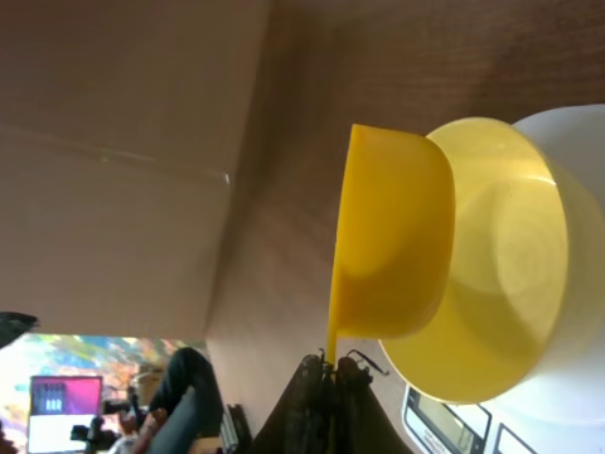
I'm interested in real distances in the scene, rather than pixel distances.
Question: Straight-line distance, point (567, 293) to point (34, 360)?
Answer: About 279.2cm

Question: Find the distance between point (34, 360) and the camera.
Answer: About 233.8cm

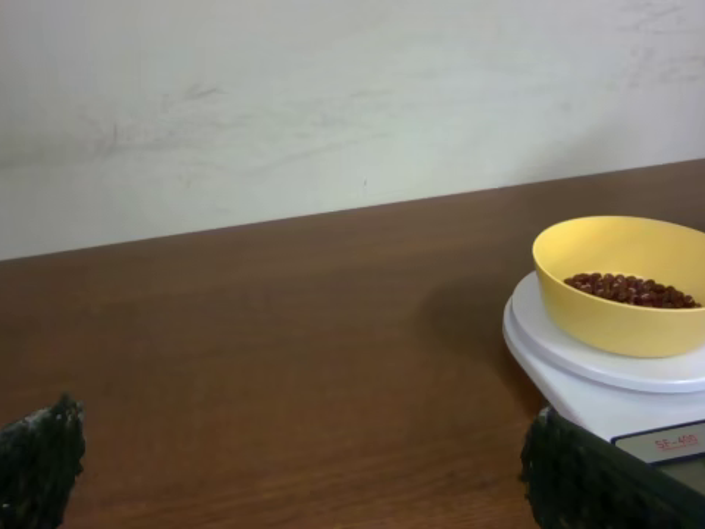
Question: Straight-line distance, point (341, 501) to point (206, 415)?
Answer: About 11.7cm

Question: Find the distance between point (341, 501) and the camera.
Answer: About 26.8cm

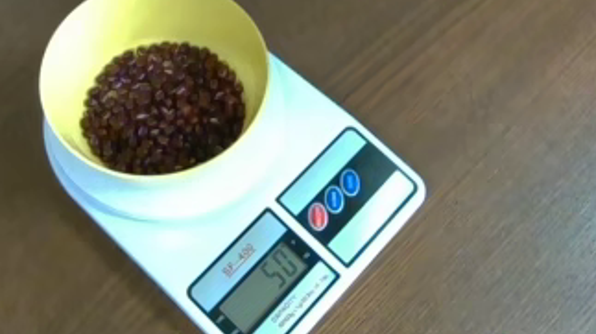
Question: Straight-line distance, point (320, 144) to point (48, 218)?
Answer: About 17.1cm

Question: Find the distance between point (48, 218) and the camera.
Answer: About 34.9cm

